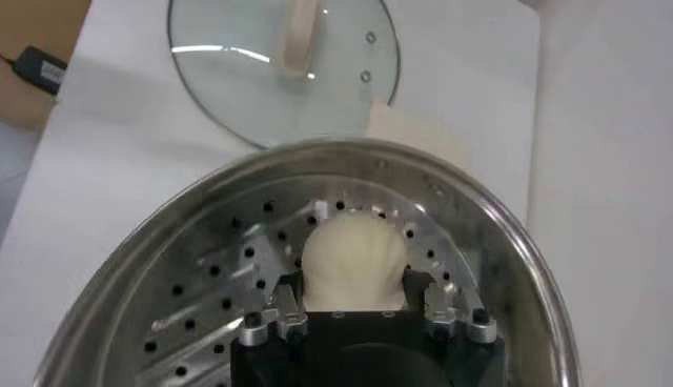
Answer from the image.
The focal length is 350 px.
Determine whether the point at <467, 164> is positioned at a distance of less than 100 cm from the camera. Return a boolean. True
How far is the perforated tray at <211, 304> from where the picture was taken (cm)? Somewhere near 22.6 cm.
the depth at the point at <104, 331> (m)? 0.186 m.
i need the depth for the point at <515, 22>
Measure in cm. 55.1 cm or so.
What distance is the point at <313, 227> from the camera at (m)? Approximately 0.252 m.
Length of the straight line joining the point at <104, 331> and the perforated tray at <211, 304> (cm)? Estimated: 6.0 cm.
